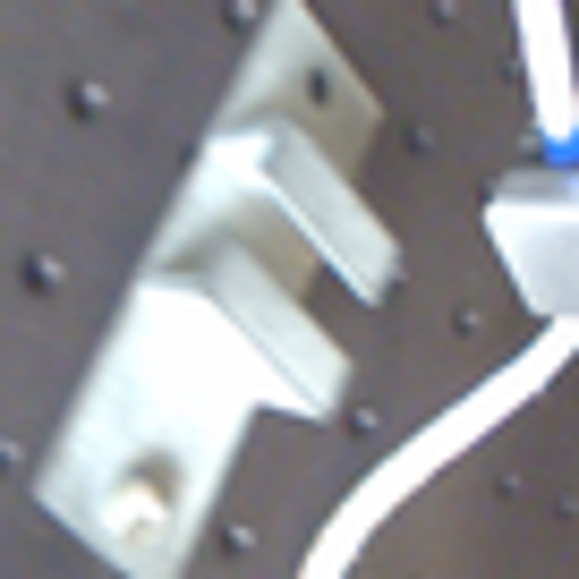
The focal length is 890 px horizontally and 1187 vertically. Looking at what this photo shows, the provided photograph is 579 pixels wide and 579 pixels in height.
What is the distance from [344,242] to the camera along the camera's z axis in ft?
0.522

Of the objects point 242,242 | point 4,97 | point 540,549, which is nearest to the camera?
point 4,97

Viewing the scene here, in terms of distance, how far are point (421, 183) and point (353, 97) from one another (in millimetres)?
26

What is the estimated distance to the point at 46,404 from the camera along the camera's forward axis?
0.523 feet

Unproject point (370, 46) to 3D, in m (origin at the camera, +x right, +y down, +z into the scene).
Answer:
(0.018, -0.041, 0.198)

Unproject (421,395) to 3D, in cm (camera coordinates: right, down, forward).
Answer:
(3.1, 1.9, 20.9)

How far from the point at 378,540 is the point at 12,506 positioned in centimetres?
8.6

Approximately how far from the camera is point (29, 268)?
0.515 ft

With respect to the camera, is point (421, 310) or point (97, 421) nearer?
point (97, 421)

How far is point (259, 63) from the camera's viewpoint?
7.07 inches

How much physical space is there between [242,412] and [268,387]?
0.061 feet

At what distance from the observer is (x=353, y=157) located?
194 millimetres

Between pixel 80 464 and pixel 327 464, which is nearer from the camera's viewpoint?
pixel 80 464

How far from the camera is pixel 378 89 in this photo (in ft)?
0.653

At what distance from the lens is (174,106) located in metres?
0.172

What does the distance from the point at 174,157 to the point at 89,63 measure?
0.072 feet

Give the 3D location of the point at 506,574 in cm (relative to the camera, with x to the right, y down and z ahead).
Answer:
(5.7, 5.7, 22.8)

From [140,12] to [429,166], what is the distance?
7.7 centimetres

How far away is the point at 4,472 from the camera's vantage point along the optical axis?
0.508ft

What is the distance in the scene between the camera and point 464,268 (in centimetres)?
21.5

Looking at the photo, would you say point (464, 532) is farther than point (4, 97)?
Yes

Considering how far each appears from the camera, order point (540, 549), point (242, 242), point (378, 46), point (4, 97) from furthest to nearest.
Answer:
point (540, 549)
point (378, 46)
point (242, 242)
point (4, 97)

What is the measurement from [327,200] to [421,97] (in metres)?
0.060
